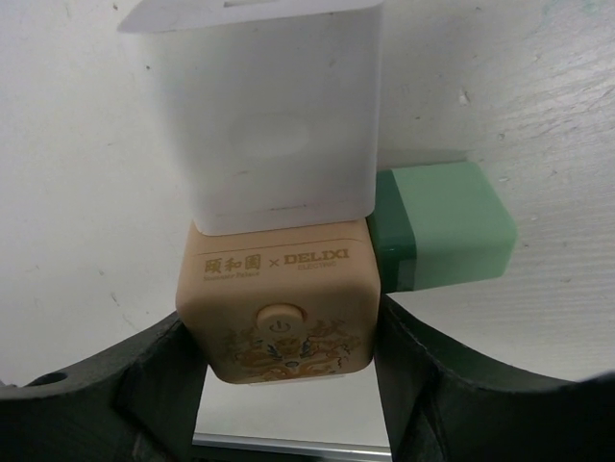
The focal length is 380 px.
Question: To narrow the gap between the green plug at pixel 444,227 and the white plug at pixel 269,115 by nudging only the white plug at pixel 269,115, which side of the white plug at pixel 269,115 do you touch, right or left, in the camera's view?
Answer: left

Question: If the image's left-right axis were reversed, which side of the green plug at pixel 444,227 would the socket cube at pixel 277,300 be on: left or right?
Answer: right

